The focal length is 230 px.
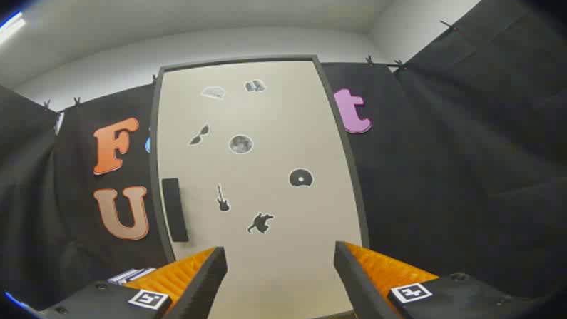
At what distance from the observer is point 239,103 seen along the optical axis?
46.3cm

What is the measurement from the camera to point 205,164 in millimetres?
420

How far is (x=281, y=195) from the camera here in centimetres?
42.2

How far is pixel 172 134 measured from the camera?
1.410 ft

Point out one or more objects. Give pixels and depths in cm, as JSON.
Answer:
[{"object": "closed cabinet door", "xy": [271, 238], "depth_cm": 39.9}, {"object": "disc", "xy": [300, 178], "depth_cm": 43.4}, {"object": "dark vertical handle", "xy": [175, 209], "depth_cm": 38.0}, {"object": "guitar", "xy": [221, 200], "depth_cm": 40.6}]

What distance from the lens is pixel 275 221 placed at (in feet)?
1.34

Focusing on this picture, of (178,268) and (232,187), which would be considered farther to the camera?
(232,187)

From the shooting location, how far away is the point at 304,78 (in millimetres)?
499

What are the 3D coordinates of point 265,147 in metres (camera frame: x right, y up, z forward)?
(-0.034, 0.027, 0.443)

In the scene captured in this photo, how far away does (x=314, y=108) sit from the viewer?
0.48 meters

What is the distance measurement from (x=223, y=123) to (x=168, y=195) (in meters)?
0.19

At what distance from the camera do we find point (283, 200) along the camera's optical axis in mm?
420

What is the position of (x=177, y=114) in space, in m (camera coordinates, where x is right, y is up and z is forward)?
(-0.218, 0.109, 0.443)

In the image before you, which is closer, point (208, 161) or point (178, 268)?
point (178, 268)

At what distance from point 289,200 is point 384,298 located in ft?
1.14

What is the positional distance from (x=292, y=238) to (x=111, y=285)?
1.191 ft

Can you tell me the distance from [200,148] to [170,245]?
222mm
